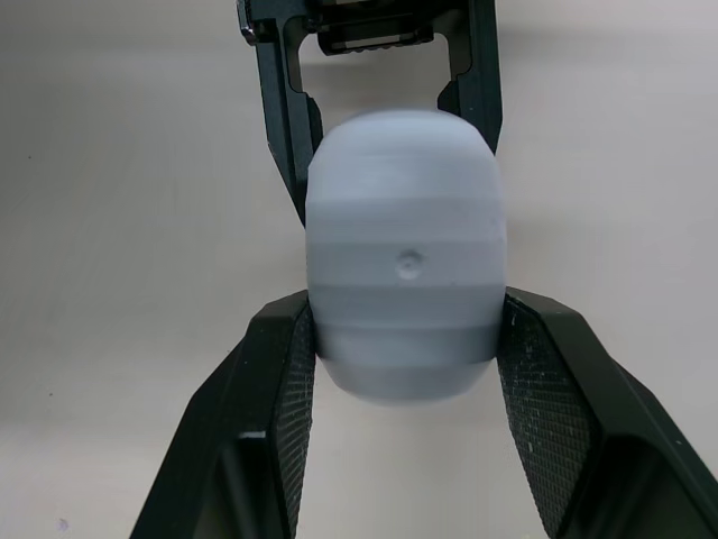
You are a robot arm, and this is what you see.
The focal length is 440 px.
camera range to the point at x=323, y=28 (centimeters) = 13
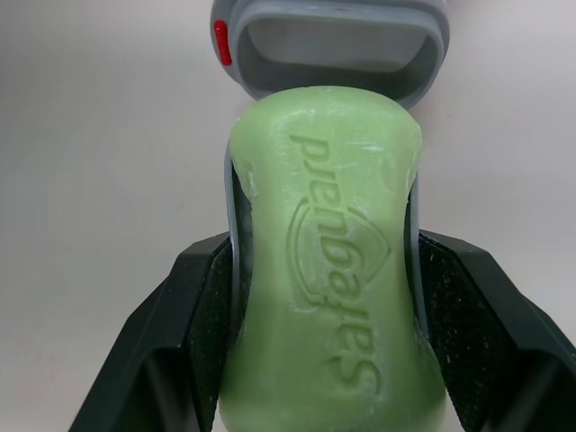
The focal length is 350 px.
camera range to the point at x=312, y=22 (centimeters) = 9
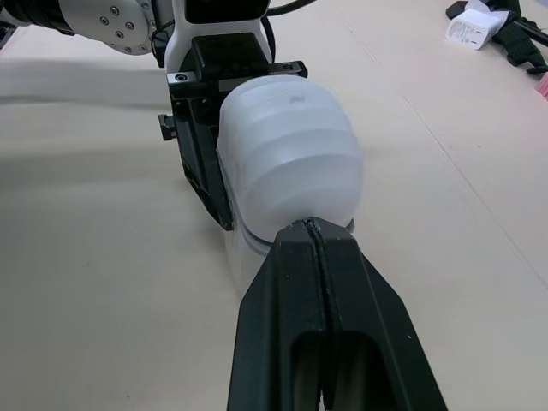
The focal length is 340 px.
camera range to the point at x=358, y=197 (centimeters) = 10
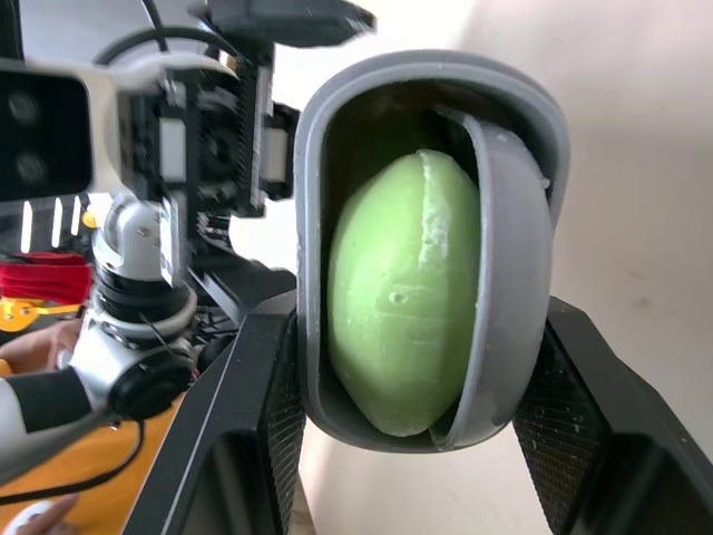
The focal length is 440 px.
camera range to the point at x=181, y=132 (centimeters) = 15
